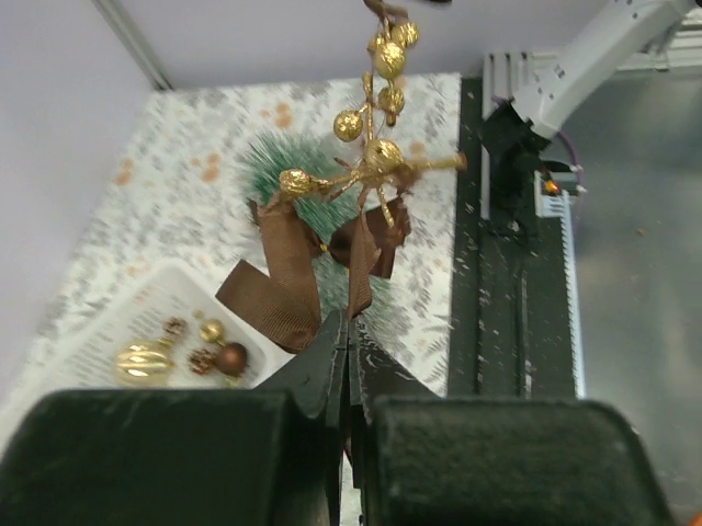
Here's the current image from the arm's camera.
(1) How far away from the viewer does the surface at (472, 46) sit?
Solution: Estimated at 83.2 centimetres.
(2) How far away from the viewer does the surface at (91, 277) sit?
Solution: 77.6 centimetres or so.
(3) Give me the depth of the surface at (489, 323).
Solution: The depth is 60.1 centimetres.
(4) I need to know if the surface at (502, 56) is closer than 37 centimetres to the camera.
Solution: no
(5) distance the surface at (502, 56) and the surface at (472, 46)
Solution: It comes to 6.3 centimetres.
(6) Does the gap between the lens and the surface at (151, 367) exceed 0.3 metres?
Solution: yes
